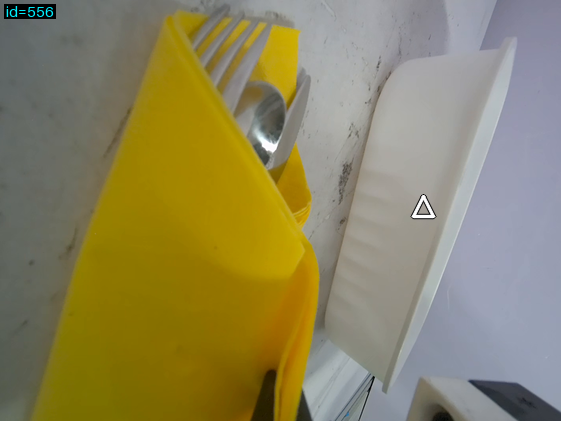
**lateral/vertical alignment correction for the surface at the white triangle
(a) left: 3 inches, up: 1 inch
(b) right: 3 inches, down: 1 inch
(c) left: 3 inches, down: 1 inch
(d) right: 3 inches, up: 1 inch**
d

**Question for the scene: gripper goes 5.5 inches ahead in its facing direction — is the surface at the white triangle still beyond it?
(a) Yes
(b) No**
b

